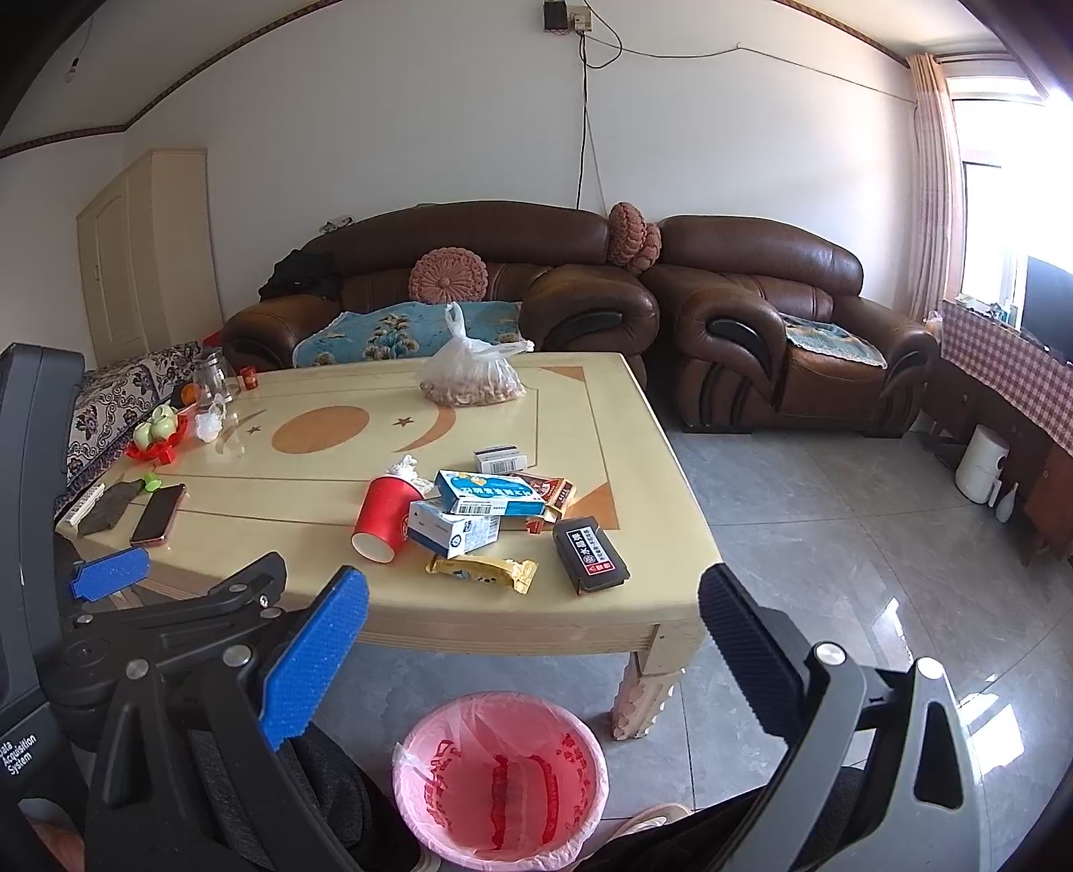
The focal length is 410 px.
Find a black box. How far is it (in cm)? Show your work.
Location: (590, 558)
Opposite edges: (563, 565), (610, 542)
Apparent size = √((610 − 563)² + (565 − 542)²) = 52 px
True size ≈ 5.5 cm
Depth = focal length × true size / apparent size = 410 × 5.5 / 52 = 43.4 cm
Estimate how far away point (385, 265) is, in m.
1.862
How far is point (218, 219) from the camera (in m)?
1.894
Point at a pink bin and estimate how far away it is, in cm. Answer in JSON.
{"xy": [501, 779], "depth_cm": 55.6}
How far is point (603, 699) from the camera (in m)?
0.715
